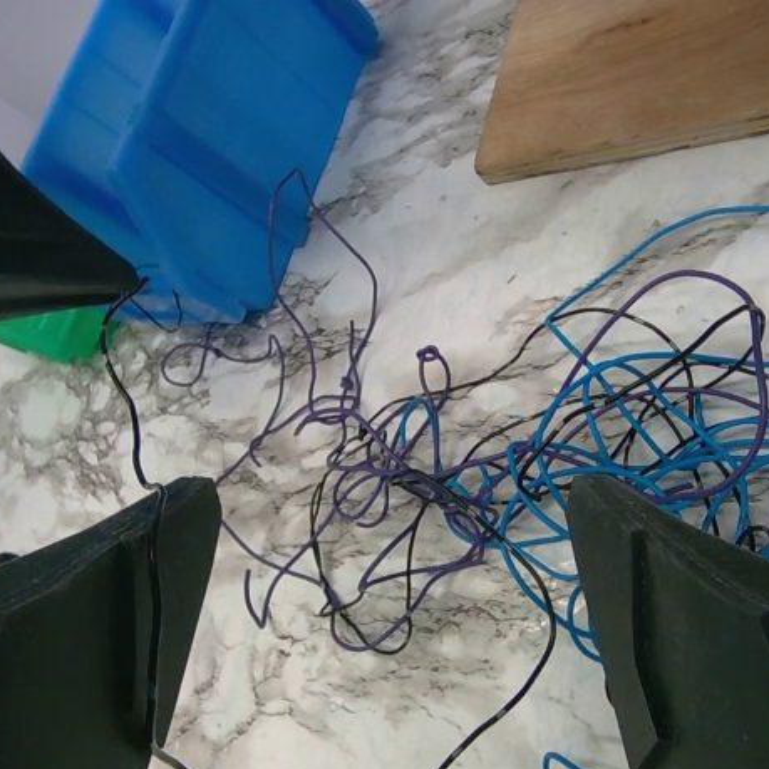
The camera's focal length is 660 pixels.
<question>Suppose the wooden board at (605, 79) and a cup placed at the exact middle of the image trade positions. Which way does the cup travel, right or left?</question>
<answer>right</answer>
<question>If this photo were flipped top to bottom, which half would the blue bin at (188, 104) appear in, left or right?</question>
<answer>left</answer>
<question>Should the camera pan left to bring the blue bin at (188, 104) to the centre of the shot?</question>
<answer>yes</answer>
